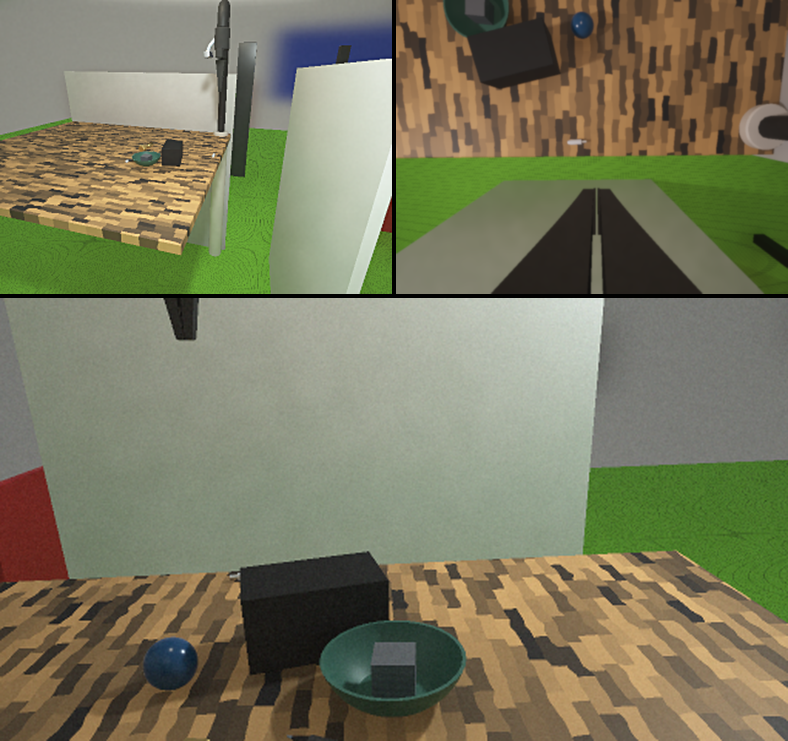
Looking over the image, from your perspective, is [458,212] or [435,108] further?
[458,212]

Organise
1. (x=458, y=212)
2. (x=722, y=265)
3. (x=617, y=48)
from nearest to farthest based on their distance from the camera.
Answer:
(x=617, y=48) → (x=722, y=265) → (x=458, y=212)

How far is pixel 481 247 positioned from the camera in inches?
24.81

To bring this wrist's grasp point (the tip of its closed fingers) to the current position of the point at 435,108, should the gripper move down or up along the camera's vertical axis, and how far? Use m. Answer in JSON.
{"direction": "up", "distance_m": 0.112}

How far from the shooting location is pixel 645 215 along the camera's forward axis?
83.1 centimetres

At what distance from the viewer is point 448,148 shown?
41.5 centimetres

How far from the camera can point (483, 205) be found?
0.945 meters

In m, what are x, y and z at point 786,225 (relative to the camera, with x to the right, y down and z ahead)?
(1.345, 0.544, 1.377)

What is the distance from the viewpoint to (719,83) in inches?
15.58

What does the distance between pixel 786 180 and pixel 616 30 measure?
1.642 metres

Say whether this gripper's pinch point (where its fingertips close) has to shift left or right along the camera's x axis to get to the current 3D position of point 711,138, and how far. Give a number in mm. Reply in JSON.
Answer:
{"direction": "right", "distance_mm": 245}

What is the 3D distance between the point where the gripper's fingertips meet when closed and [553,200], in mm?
908

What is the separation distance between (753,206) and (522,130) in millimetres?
1635

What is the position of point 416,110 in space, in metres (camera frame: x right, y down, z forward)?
(-0.357, -0.074, 0.405)

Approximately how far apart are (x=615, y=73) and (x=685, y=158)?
111.1cm

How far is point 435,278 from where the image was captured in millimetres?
509

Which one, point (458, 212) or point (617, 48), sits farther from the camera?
point (458, 212)

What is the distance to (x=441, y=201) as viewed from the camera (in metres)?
1.362

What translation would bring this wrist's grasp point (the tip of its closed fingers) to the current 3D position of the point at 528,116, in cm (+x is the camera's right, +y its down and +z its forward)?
(-13.4, -9.8, 27.0)

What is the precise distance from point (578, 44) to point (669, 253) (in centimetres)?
61.5

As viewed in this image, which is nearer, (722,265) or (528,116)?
(528,116)

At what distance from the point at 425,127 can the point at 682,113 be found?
0.528 m

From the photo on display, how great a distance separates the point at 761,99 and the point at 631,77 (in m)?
0.266

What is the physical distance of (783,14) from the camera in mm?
379

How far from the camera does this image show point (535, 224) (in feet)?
2.533

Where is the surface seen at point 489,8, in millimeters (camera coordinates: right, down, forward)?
(-186, -250, 358)

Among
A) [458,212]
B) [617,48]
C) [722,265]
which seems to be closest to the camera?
[617,48]
